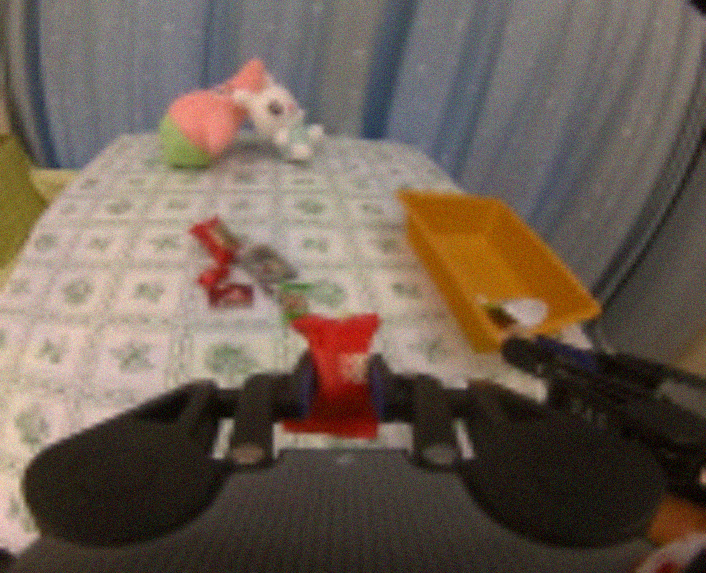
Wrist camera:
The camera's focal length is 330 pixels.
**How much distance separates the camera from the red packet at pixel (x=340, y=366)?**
Approx. 5.3 inches.

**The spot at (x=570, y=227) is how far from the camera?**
Approx. 40.3 inches.

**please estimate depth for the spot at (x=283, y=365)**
Approx. 11.4 inches.

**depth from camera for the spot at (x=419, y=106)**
Approx. 30.9 inches.

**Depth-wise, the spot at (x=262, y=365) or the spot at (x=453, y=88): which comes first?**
The spot at (x=262, y=365).

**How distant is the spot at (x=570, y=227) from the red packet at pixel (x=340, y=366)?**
Approx. 49.3 inches.

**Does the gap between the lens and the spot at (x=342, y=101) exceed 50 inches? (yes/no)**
No.

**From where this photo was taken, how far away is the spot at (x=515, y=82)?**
Approx. 27.5 inches.

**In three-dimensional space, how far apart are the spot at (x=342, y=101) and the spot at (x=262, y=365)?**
Approx. 26.7 inches.

